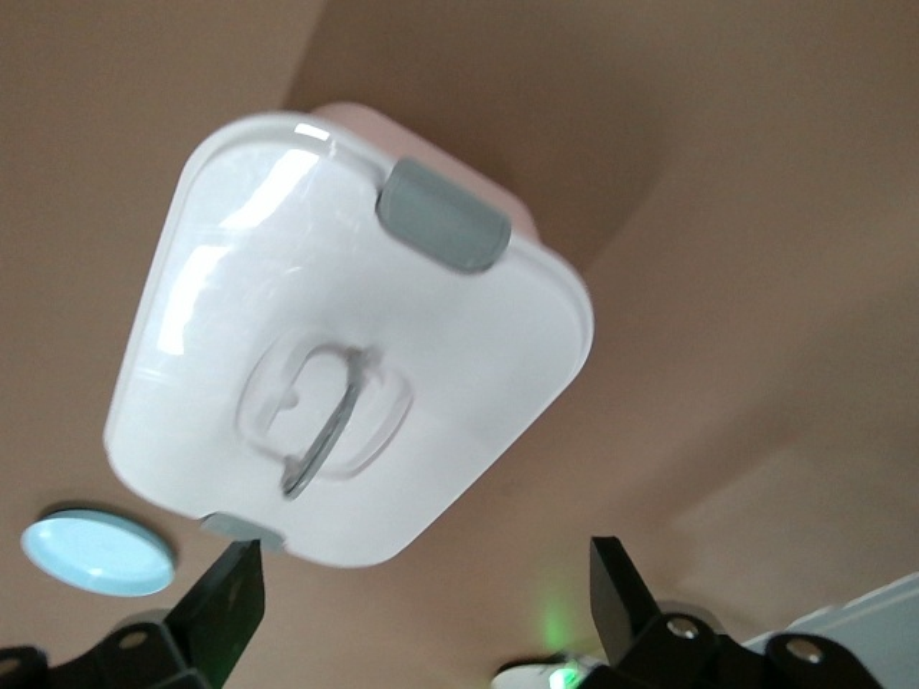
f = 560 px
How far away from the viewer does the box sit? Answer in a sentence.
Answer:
Its depth is about 298 millimetres.
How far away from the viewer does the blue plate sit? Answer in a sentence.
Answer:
Its depth is about 743 millimetres.
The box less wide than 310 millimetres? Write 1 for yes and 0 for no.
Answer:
1
